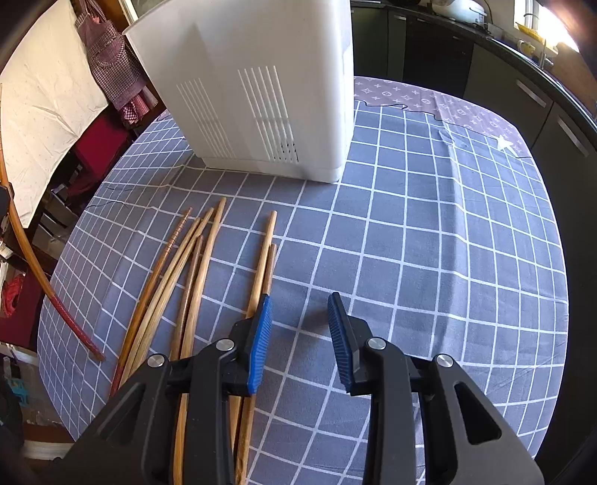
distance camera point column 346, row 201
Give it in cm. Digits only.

15.9

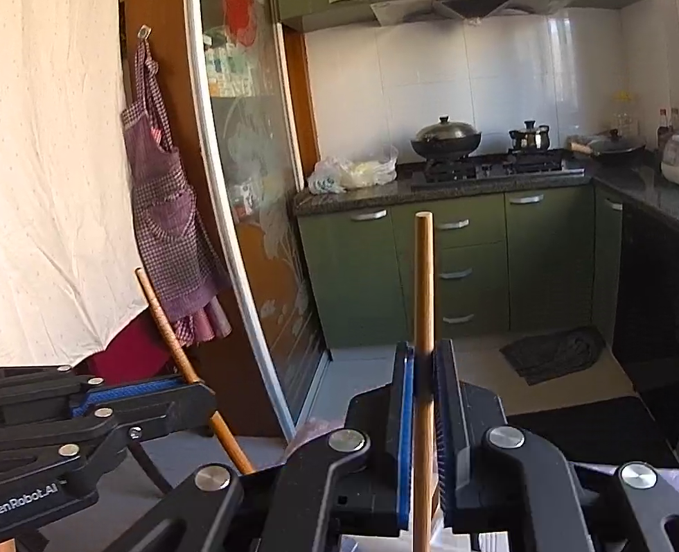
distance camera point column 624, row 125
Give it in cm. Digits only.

163.6

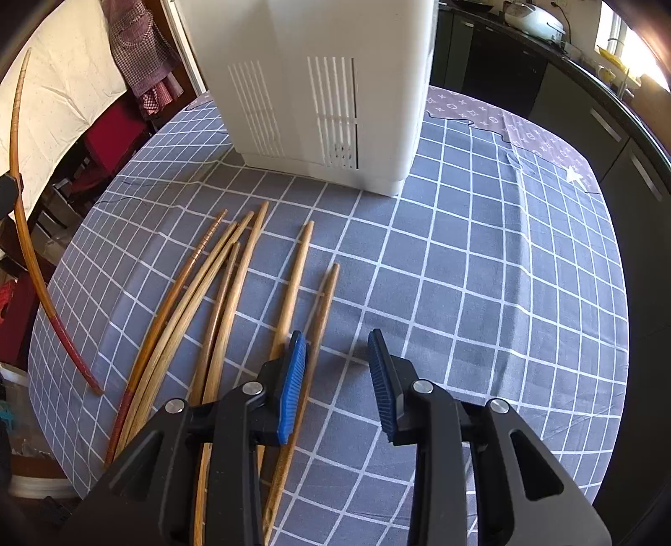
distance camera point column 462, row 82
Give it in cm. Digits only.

99.6

